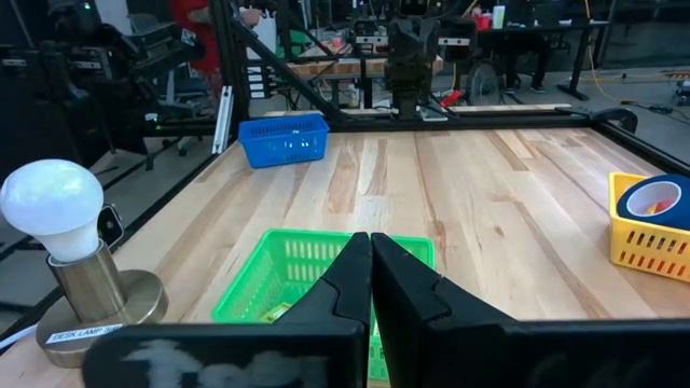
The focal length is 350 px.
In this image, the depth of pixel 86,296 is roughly 28.0 cm.
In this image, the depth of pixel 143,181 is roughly 264.8 cm.
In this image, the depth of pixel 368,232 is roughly 42.4 cm.
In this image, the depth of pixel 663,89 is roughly 360.0 cm.
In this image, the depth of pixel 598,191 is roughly 47.5 cm.
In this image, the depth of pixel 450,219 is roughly 43.7 cm.
